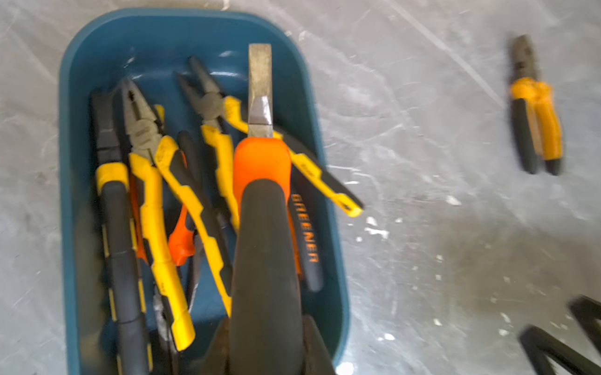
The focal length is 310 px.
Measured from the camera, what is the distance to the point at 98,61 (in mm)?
192

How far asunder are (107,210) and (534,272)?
42.3 centimetres

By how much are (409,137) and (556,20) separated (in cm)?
32.3

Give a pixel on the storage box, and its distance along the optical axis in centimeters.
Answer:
[76,236], 15.9 centimeters

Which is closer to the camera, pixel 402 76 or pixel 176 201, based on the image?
pixel 176 201

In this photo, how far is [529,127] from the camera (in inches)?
15.15

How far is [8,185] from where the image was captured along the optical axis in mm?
197

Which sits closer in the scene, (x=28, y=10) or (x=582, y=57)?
(x=28, y=10)

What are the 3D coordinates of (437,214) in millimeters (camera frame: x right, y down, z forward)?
(136, 23, 342)

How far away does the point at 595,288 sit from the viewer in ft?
1.36

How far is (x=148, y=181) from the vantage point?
0.637ft

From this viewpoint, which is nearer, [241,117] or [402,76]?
[241,117]

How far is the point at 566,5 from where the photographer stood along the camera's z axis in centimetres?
48.5

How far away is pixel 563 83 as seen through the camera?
1.480 feet

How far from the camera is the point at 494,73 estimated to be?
402 mm

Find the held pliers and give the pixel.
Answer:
(262,177)

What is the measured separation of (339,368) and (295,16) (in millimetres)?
306

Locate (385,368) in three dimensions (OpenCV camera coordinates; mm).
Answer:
(71, 145, 298)

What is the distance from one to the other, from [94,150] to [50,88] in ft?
0.25
